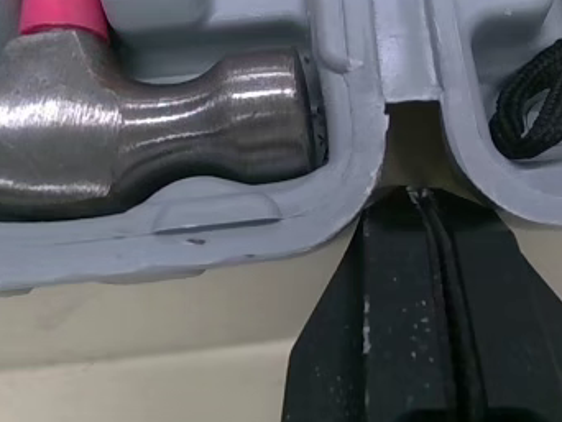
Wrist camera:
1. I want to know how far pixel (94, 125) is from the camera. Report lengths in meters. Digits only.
0.092
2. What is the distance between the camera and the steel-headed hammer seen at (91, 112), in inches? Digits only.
3.7
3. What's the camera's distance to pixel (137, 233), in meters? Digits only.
0.088
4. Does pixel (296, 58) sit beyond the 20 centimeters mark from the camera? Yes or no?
No
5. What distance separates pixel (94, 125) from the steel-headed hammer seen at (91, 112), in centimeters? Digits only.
0.2
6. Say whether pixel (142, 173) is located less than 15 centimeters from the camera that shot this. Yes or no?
Yes
